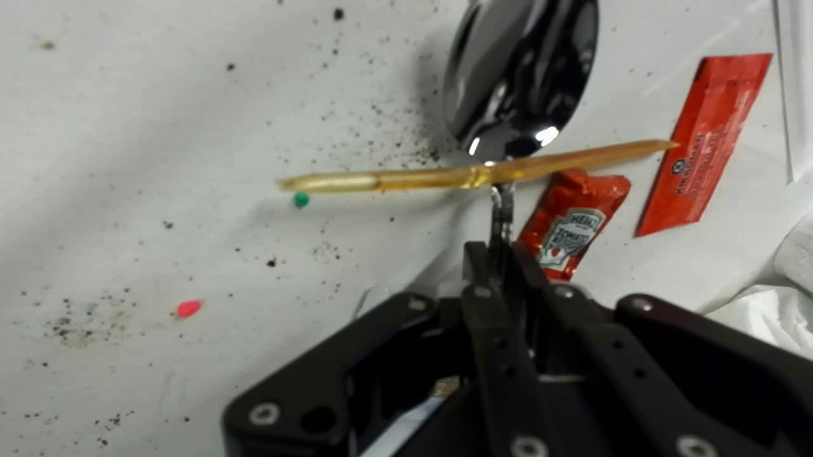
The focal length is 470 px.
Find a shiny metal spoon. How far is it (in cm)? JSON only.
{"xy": [523, 46], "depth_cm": 12.3}
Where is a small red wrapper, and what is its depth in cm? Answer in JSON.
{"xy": [582, 198], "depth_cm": 18.5}
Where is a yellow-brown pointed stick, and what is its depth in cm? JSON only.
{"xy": [526, 169], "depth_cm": 15.5}
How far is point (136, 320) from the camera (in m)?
0.139
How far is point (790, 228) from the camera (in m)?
0.309
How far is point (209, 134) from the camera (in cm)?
12.0
